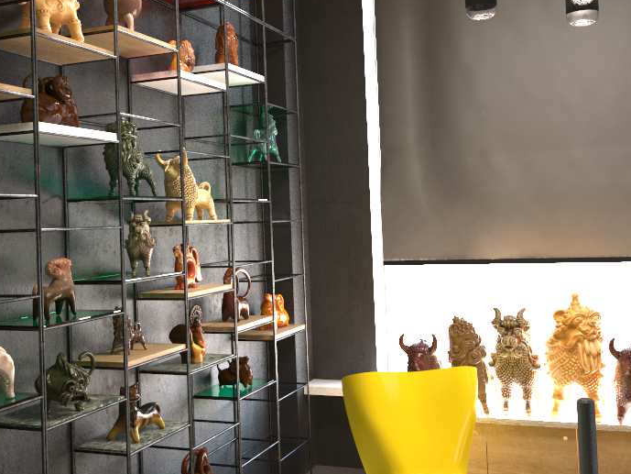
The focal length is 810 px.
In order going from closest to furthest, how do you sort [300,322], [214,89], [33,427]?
[33,427], [214,89], [300,322]

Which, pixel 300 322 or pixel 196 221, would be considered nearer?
pixel 196 221

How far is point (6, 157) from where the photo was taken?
9.67 ft

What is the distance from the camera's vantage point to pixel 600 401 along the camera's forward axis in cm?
424

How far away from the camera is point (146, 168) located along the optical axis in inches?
136

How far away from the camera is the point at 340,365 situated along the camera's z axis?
534 centimetres

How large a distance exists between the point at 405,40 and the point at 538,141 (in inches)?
41.2

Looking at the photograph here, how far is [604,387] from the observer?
4.90 metres

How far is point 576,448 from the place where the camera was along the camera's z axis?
427 cm

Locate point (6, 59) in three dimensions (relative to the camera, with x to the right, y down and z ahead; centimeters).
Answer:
(-115, -66, 295)

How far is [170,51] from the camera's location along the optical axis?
3.62 metres

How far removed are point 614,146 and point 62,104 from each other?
3.20 meters

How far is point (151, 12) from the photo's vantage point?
392cm

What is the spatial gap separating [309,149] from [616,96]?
1.91m

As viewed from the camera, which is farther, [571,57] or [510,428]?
[571,57]

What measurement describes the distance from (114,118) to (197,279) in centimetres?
90

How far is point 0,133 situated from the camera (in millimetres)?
2759

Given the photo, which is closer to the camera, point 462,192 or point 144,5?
point 144,5

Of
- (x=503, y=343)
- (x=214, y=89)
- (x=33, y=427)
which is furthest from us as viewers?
(x=503, y=343)

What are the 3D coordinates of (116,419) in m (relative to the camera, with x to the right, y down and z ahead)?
(-0.88, 0.80, 3.59)

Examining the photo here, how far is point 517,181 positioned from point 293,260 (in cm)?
145

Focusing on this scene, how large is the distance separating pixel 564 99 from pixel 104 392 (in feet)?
10.1

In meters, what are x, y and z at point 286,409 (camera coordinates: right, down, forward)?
(-0.19, 1.08, 5.15)
